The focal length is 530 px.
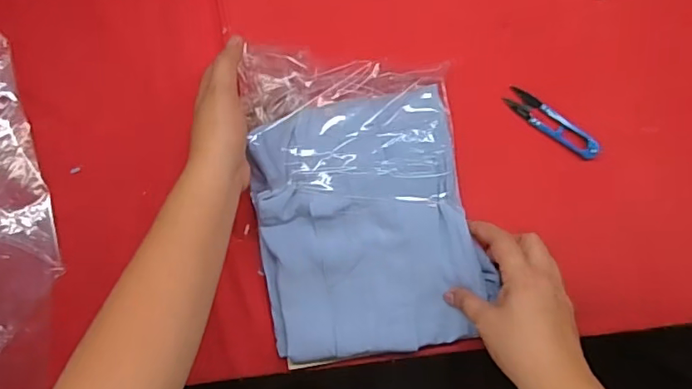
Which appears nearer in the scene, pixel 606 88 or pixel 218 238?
pixel 218 238

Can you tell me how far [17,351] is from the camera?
1.803 ft

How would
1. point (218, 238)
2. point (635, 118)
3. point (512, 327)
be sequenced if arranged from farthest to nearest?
point (635, 118)
point (512, 327)
point (218, 238)

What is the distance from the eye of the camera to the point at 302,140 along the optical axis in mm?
508

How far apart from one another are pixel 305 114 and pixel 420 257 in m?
0.178

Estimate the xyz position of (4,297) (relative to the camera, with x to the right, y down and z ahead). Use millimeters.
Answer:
(-383, 115, 549)

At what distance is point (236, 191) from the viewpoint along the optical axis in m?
0.448

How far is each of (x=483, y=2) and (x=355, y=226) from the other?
279 millimetres

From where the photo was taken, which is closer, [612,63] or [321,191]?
[321,191]

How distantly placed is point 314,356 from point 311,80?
0.277m

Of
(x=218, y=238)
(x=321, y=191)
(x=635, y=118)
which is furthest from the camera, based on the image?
(x=635, y=118)

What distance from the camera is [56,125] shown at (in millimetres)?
563

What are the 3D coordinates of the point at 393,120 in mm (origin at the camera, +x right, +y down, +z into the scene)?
(43, -71, 517)

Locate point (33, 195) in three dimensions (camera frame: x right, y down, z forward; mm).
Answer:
(-351, 1, 558)

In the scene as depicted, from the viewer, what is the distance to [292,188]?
1.671 feet

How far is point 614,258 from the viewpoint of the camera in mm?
567

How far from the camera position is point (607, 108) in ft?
1.862

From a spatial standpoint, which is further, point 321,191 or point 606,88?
point 606,88

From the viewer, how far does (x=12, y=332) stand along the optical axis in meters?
0.548

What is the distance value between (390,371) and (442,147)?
34.26 inches

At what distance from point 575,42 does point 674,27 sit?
8.9cm

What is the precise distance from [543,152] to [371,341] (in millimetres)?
269

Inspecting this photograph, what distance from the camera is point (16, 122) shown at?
56.1cm
